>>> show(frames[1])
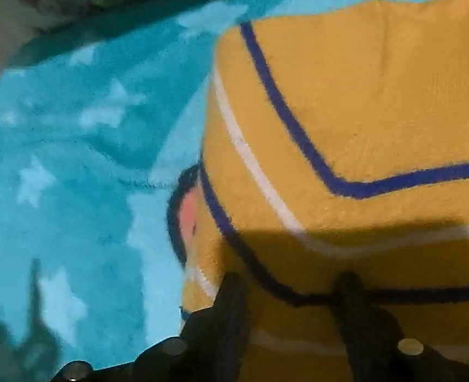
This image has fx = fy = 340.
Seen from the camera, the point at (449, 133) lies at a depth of 9.5 cm.
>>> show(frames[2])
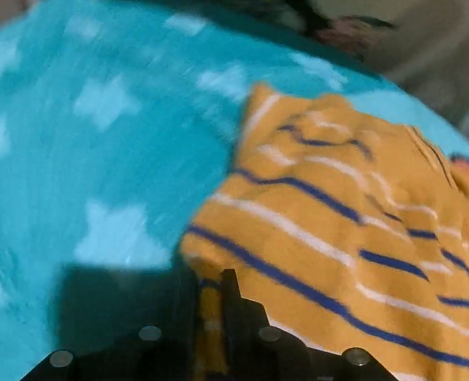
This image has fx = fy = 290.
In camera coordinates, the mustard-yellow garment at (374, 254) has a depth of 15.2 cm.
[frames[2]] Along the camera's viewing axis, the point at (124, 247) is 16.2 cm out.
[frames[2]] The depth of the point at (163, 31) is 25.6 cm.
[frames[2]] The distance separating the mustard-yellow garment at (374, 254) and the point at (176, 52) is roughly 23.0 cm.
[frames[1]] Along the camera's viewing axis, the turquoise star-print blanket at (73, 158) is 24.3 cm out.
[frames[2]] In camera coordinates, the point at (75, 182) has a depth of 17.3 cm.
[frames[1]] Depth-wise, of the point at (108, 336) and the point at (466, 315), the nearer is the point at (466, 315).
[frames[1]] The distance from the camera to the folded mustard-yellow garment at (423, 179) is 9.4 cm.
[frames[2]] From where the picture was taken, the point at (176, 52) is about 24.2 cm away.
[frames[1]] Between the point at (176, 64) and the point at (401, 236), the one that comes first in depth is the point at (401, 236).
